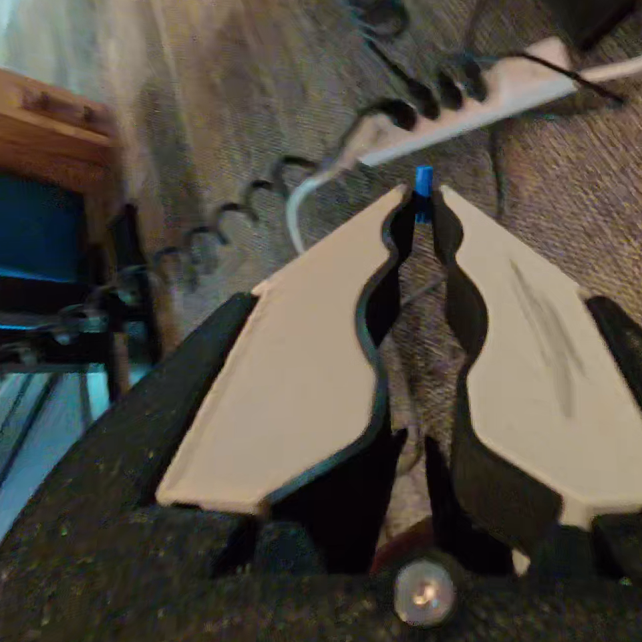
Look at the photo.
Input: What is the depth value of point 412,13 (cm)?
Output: 75.0
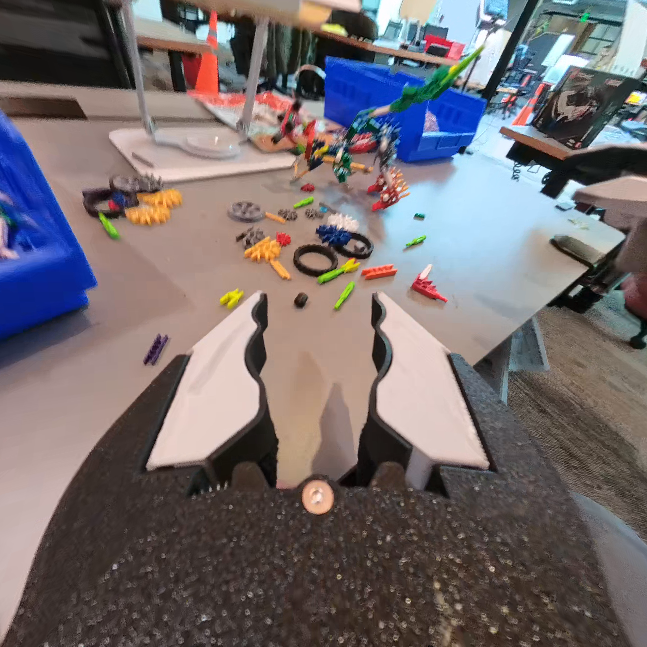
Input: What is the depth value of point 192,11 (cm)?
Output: 390.4
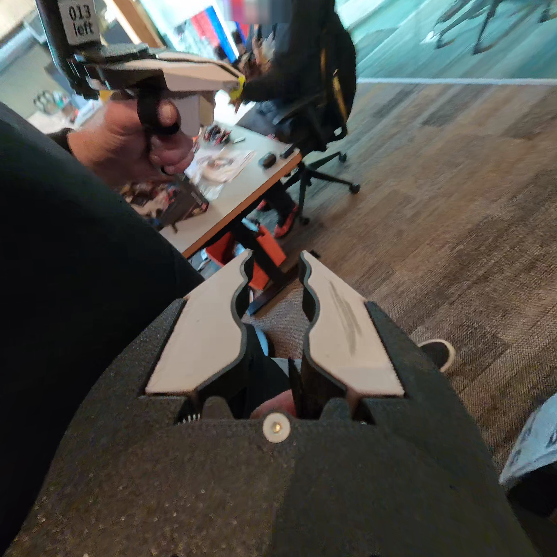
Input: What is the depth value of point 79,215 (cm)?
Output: 19.0
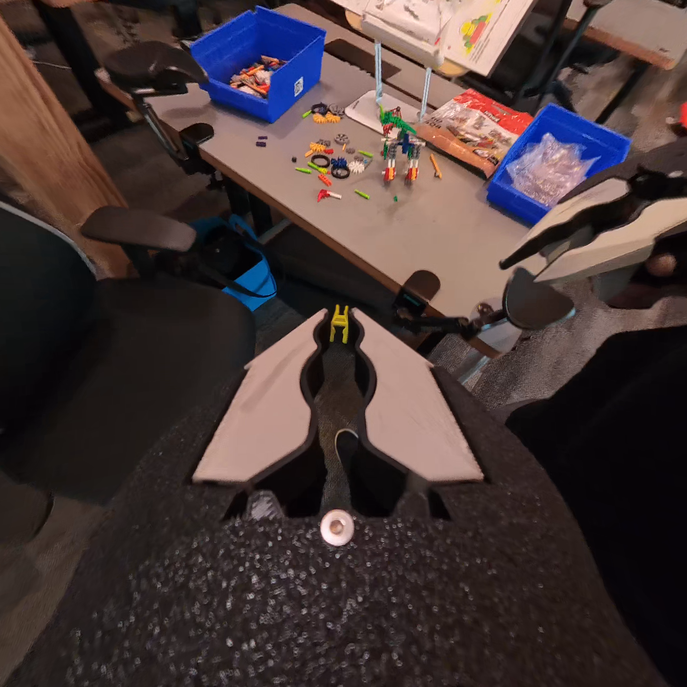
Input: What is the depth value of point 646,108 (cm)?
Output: 251.6
